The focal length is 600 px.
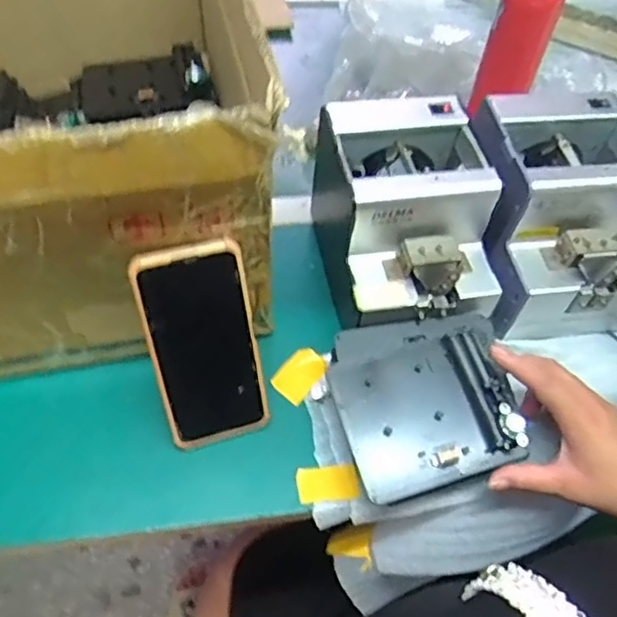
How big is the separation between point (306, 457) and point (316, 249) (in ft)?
0.732

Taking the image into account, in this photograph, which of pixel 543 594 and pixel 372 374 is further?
pixel 372 374

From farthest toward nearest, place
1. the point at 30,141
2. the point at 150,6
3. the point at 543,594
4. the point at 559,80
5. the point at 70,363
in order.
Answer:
the point at 559,80 > the point at 150,6 > the point at 70,363 > the point at 30,141 > the point at 543,594

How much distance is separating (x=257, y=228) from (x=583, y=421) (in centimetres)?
28.4

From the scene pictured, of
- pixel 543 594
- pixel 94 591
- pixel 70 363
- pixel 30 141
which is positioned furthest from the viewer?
pixel 94 591

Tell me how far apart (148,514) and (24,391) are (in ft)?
0.502

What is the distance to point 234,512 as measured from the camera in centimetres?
45.8

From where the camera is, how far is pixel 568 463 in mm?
448

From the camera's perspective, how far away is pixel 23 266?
0.406m

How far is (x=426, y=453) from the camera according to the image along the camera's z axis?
17.70 inches

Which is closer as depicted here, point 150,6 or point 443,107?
point 443,107

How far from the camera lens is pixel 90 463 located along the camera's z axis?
0.481 meters

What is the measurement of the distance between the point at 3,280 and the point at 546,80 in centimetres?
67.4

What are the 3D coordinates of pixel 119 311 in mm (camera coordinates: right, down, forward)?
(-150, 2, 475)

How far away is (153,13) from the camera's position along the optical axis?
670 millimetres

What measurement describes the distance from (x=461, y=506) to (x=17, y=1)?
0.678 meters

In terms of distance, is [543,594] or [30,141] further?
[30,141]

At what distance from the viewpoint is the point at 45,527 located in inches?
17.59

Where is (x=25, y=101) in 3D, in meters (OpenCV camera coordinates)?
(-0.318, -0.232, 0.672)

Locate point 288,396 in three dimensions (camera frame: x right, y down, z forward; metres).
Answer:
(-0.017, 0.077, 0.525)

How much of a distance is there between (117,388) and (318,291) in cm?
21.2

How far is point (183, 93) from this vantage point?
2.123 ft

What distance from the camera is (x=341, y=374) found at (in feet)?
1.570
